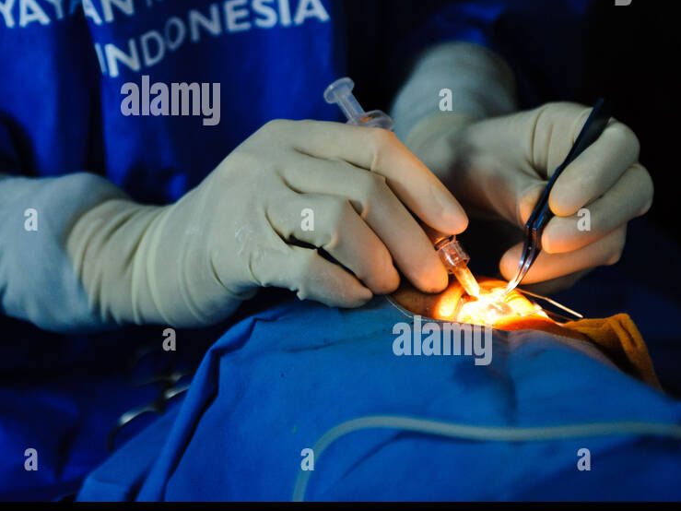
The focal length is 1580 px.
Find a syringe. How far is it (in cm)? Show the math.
Pixel: (384, 123)
Edges: (336, 81), (477, 295)
Size in the image = sqrt((477 - 336)^2 + (295 - 81)^2) = 256 px
True size: about 12.0 cm
Depth = focal length * true size / size in the image = 1580 * 12.0 / 256 = 74.1 cm
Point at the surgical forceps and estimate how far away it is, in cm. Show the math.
Pixel: (543, 204)
Edges: (505, 292), (603, 99)
Size in the image = sqrt((603 - 505)^2 + (292 - 99)^2) = 216 px
True size: about 10.0 cm
Depth = focal length * true size / size in the image = 1580 * 10.0 / 216 = 73.1 cm
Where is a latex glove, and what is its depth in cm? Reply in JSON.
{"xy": [209, 235], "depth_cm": 75.6}
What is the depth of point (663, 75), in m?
1.03
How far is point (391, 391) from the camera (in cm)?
65.9
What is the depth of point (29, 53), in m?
0.81
